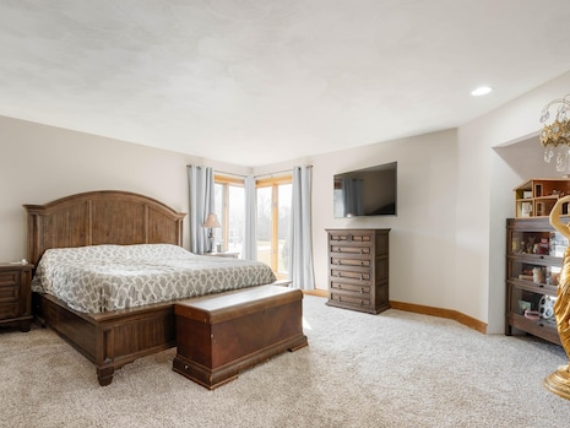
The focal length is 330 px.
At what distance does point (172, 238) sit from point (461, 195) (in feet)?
13.9

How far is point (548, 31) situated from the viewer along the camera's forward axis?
2294 mm

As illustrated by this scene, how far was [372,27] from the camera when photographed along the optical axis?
2208 mm

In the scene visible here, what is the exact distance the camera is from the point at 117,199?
467cm

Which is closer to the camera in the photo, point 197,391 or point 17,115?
point 197,391

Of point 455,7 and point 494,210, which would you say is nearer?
point 455,7

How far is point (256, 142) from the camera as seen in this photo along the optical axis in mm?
5051

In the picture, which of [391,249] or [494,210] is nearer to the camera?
[494,210]

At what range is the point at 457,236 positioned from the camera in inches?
169

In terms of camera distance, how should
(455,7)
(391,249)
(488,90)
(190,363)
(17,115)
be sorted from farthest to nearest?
(391,249)
(17,115)
(488,90)
(190,363)
(455,7)

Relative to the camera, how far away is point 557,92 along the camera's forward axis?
2.97 m

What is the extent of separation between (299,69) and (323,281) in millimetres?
3888

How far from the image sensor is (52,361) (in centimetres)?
274

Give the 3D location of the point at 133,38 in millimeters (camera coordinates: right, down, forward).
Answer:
(-1064, -1217, 2289)

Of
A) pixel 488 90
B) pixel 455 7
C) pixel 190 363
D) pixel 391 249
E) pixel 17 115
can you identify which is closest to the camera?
pixel 455 7

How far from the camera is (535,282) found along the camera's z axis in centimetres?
335

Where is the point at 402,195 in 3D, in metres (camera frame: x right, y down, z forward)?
(1.71, -0.26, 4.91)

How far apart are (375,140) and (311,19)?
3189 mm

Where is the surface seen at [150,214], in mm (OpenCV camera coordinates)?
(-2108, 7, 5044)

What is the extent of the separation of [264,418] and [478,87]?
3.31 meters

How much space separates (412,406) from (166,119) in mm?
3777

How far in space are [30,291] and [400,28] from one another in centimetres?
434

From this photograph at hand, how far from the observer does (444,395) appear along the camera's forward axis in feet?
7.61
